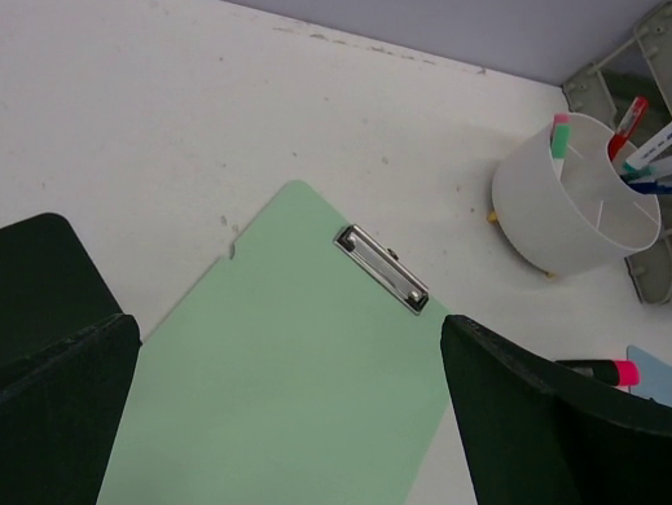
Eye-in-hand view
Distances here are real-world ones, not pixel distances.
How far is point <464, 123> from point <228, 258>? 34 centimeters
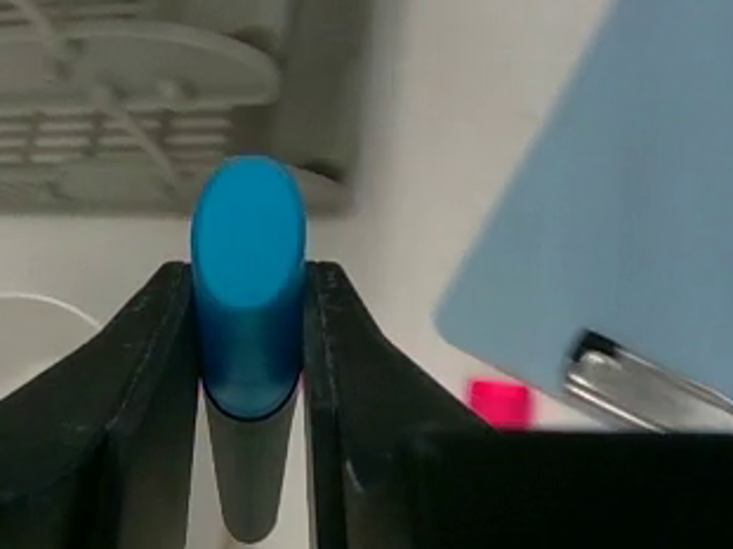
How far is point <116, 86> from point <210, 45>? 5 centimeters
